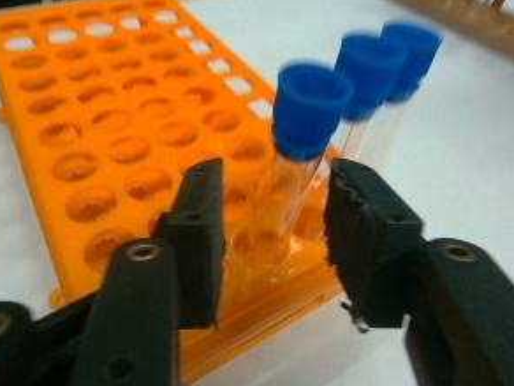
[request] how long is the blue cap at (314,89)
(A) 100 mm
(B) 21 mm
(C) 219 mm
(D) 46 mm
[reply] B
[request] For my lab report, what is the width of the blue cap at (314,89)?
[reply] 15 mm.
